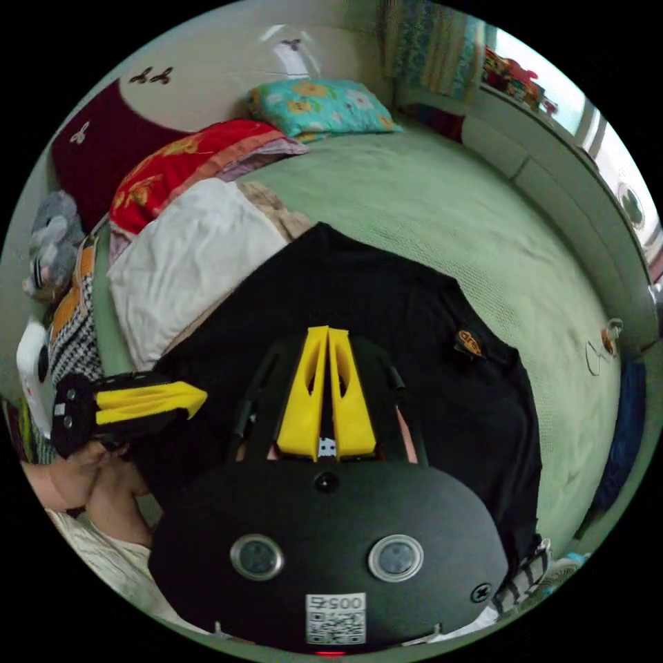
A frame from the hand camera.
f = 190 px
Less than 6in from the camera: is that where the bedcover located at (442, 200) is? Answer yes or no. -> No.
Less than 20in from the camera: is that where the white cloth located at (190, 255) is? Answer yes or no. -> Yes.
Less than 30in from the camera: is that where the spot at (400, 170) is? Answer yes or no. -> Yes.
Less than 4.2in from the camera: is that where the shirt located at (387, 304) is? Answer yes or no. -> No.
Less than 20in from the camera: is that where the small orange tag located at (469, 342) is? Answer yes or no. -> Yes.
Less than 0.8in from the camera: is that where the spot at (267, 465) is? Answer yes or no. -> No.
